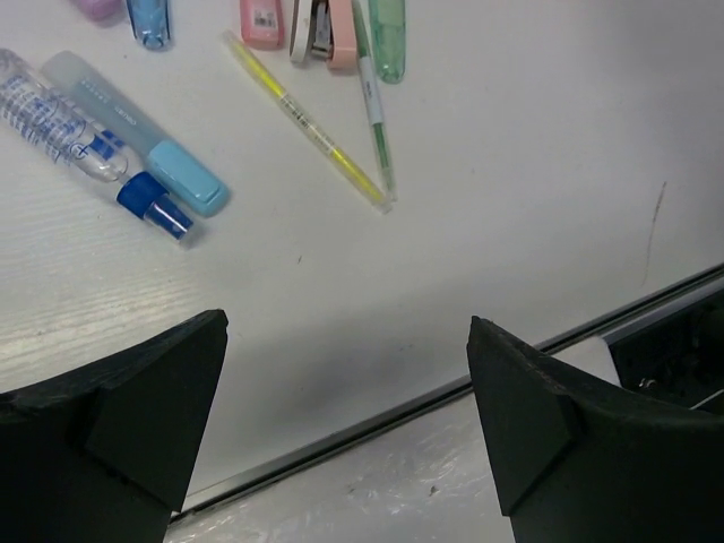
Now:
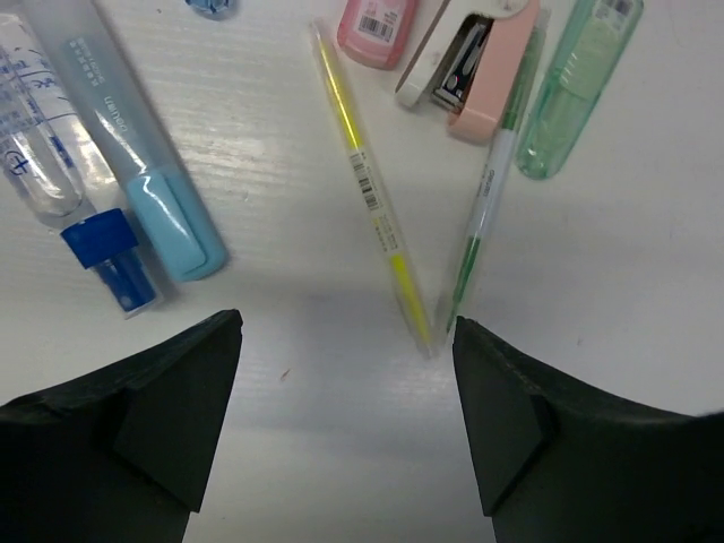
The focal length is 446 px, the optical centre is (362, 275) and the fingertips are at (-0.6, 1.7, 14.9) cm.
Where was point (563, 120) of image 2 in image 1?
[393, 41]
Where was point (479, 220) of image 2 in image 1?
[374, 112]
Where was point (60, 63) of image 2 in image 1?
[77, 97]
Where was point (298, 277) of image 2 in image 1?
[279, 189]
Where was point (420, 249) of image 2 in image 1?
[347, 144]
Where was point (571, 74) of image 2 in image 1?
[383, 15]
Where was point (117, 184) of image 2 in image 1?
[140, 158]
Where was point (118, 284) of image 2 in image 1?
[165, 219]
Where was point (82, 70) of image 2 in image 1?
[94, 96]
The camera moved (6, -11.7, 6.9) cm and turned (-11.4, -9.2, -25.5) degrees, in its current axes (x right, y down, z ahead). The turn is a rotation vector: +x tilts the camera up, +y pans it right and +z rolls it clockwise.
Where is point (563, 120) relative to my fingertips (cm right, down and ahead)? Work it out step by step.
Match in image 1: (393, 41)
Lens distortion: small
Without the rotation = (393, 41) rotated by (11.4, 9.2, 25.5) degrees = (613, -37)
Disparity in y = -37 - 120 = -157 px
Pixels from centre = -37 - 275 = -312 px
Depth = (focal length × move down - pixels from centre × move ahead) / disparity = (446 × (-11.7) - (-312) × 6.9) / (-157) = (-5218.2 - (-2152.8)) / (-157) = -3065.4 / (-157) = 19.5 cm
Right of the camera ≈ 9.0 cm
Down from the camera ≈ -6.9 cm
From the fingertips = (right, down, depth) - fingertips = (9.0, -6.9, 19.5) - (-0.6, 1.7, 14.9) = (9.6, -8.6, 4.6) cm
Between the fingers? no
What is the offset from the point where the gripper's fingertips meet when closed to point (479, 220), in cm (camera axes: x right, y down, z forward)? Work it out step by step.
Match in image 1: (374, 112)
Lens distortion: small
Without the rotation = (374, 112) rotated by (11.4, 9.2, 25.5) degrees = (549, 39)
Disparity in y = 39 - 220 = -181 px
Pixels from centre = 39 - 275 = -236 px
Depth = (focal length × move down - pixels from centre × move ahead) / disparity = (446 × (-11.7) - (-236) × 6.9) / (-181) = (-5218.2 - (-1628.4)) / (-181) = -3589.8 / (-181) = 19.8 cm
Right of the camera = (x - centre x) × depth / focal length = (479 - 362) × 19.8 / 446 = 5.2 cm
Down from the camera = (y - centre y) × depth / focal length = (220 - 275) × 19.8 / 446 = -2.4 cm
From the fingertips = (right, down, depth) - fingertips = (5.2, -2.4, 19.8) - (-0.6, 1.7, 14.9) = (5.8, -4.1, 4.9) cm
Between the fingers? no
